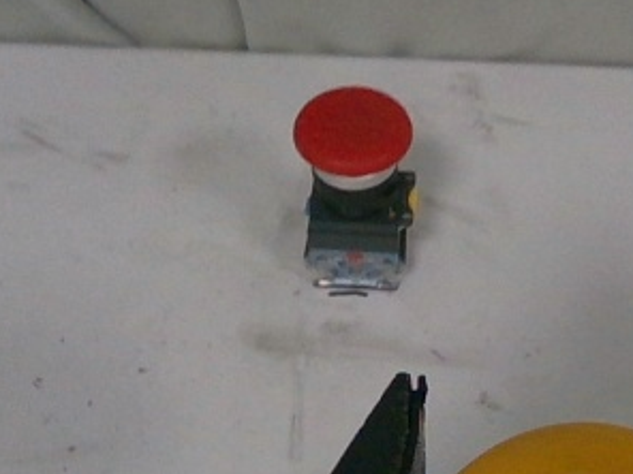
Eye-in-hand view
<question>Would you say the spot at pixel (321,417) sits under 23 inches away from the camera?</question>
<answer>Yes.</answer>
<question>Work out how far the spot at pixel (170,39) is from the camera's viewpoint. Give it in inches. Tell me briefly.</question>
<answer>Roughly 15.8 inches.</answer>
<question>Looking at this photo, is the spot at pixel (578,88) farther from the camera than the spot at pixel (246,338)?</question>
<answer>Yes.</answer>
